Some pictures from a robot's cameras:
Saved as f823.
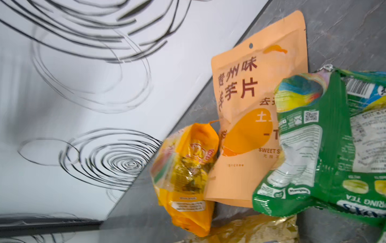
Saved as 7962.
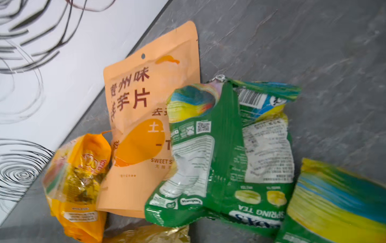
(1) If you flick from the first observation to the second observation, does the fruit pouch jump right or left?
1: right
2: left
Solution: 2: left
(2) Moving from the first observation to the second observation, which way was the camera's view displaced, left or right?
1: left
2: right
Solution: 2: right
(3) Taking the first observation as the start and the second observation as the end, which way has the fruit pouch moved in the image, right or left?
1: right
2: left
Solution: 2: left
